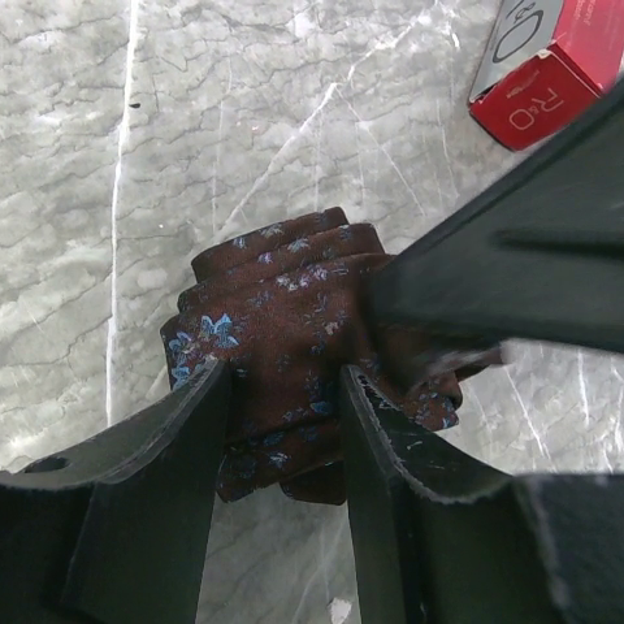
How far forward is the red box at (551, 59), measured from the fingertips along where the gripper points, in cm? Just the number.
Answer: 13.6
